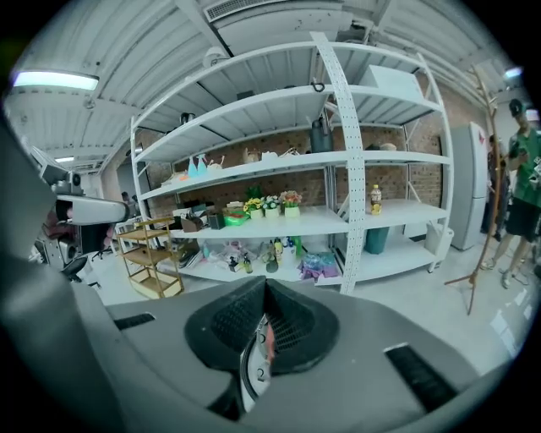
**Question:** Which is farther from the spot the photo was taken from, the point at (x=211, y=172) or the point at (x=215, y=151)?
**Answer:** The point at (x=215, y=151).

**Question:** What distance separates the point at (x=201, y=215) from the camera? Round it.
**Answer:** 120 centimeters.

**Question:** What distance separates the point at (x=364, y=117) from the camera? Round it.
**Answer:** 84 centimeters.

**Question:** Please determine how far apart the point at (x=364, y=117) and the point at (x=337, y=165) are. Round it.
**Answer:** 55 centimeters.

